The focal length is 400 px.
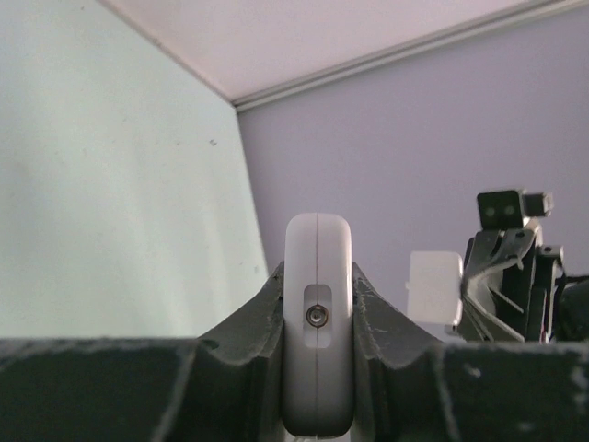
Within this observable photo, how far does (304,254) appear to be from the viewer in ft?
0.328

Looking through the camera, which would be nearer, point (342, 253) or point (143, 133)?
point (342, 253)

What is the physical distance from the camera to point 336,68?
3.064ft

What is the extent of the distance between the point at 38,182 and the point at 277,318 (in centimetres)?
40.3

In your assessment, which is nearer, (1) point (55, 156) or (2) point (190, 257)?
(1) point (55, 156)

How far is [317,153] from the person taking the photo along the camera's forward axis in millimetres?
958

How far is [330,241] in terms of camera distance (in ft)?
0.331

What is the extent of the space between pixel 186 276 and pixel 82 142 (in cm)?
23.2

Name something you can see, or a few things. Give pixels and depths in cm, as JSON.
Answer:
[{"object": "remote", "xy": [317, 266], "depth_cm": 9.8}]

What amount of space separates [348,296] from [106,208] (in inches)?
17.97

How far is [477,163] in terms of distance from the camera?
2.735 feet

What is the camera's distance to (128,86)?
588 millimetres

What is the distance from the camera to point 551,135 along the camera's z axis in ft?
2.586

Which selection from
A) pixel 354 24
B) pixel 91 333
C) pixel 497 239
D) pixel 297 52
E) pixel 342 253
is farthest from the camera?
pixel 297 52

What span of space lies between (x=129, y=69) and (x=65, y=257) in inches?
12.48

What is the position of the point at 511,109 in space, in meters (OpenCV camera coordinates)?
(0.469, -0.243, 0.819)

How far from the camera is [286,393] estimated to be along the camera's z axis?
0.088m

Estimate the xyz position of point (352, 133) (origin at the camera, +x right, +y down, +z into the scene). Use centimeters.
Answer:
(14.0, -20.6, 93.2)
